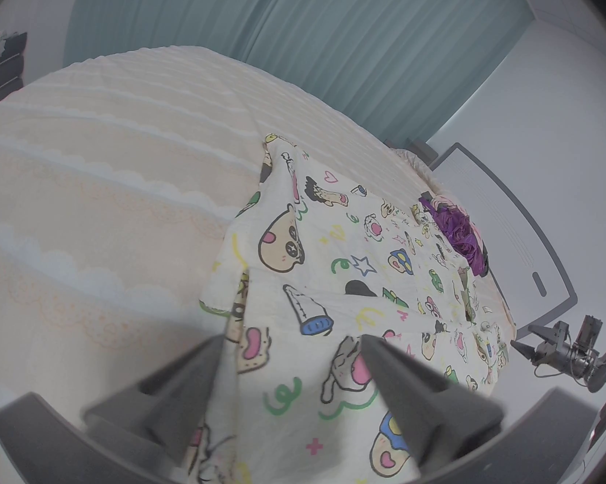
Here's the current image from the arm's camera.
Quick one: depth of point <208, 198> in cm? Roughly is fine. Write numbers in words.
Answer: thirteen centimetres
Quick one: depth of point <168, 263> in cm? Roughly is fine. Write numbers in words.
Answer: nine centimetres
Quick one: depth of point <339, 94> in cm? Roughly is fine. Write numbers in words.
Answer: one hundred nineteen centimetres
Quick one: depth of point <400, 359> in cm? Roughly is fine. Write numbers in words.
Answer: seven centimetres
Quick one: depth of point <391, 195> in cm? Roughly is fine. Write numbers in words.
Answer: forty-two centimetres
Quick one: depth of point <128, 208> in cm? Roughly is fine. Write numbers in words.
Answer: nine centimetres
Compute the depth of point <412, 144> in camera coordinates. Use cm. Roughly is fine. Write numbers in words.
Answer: one hundred fifty-six centimetres
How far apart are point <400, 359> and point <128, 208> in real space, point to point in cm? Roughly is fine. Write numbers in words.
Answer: seventeen centimetres
